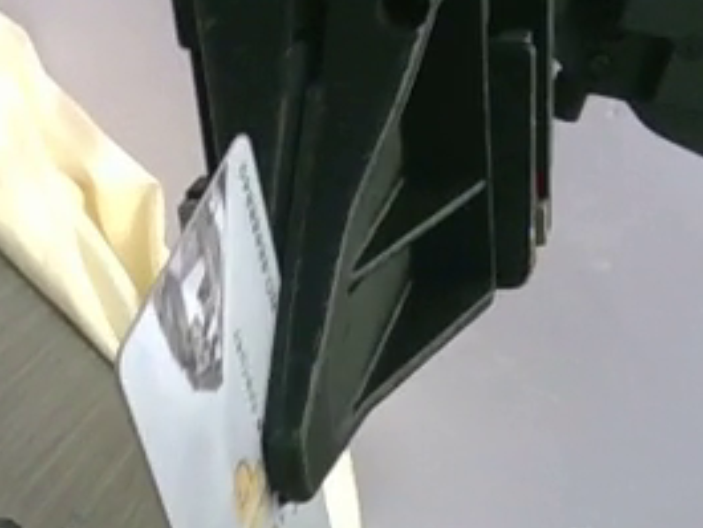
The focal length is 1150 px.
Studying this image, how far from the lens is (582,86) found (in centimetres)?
29.5

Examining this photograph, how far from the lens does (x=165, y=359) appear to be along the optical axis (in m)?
0.134

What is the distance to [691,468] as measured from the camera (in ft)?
2.590

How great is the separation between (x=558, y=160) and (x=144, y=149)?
26.9cm

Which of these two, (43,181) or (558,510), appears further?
(558,510)

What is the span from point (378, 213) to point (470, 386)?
0.600 m

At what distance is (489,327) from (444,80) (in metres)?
0.575

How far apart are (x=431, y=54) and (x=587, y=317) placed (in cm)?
58.1

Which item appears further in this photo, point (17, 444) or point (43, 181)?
point (43, 181)

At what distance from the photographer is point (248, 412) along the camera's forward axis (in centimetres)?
16.3

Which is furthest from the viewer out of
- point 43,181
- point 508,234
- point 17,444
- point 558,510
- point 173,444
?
point 558,510

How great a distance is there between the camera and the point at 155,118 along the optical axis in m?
0.764

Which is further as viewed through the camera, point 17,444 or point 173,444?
point 17,444

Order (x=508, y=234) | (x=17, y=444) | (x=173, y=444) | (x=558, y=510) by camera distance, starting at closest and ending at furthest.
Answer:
(x=173, y=444) → (x=508, y=234) → (x=17, y=444) → (x=558, y=510)

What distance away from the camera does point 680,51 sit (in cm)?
29.1

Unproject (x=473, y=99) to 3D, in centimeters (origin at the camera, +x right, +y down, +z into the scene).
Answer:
(2.2, -3.0, 21.8)

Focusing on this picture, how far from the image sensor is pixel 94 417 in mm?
582

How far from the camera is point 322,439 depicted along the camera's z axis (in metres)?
0.177

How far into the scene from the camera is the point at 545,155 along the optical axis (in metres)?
0.231

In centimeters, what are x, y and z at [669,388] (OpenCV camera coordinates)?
(21.4, 8.5, 77.9)

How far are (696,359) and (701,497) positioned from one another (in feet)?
0.333

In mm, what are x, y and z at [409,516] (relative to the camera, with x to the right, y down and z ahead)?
(42, 183, 820)
